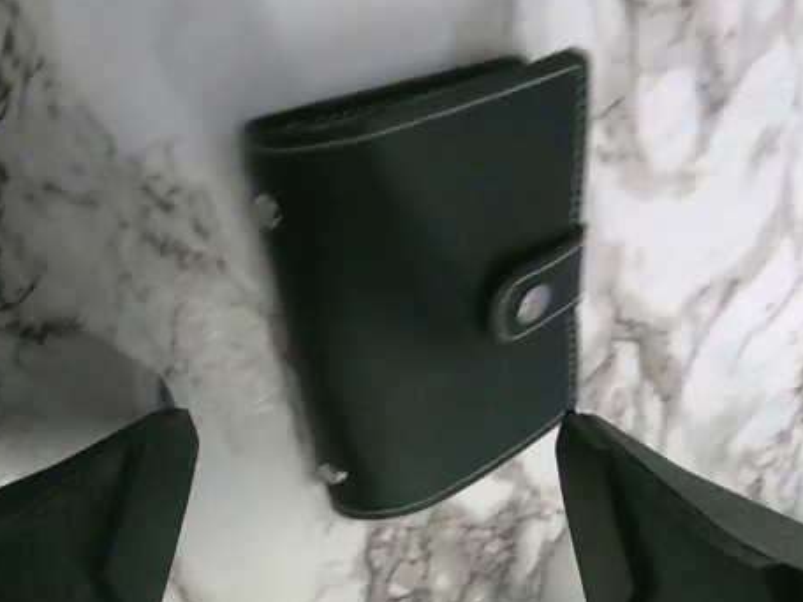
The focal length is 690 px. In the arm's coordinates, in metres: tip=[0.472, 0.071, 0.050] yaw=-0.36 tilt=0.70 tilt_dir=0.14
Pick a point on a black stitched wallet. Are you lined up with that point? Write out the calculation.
Black stitched wallet: at (418, 203)
Going straight down, the gripper lands at: (357, 411)
Error right in the picture ~ 0.013 m
Error up in the picture ~ 0.047 m
Picture right, in the arm's axes = (cos(yaw), sin(yaw)) = (cos(-0.36), sin(-0.36)) = (0.936, -0.352)
Picture up, in the arm's axes = (-sin(yaw), cos(yaw)) = (0.352, 0.936)
Move = error right * picture right + error up * picture up = 0.013 * (0.936, -0.352) + 0.047 * (0.352, 0.936) = (0.029, 0.039) m
New position = tip + move = (0.472, 0.071) + (0.029, 0.039) = (0.501, 0.110) m
Distance to move = sqrt(0.029**2 + 0.039**2) = 0.049 m
Lined up (within 0.02 m)? 0.049 >= 0.02, so no
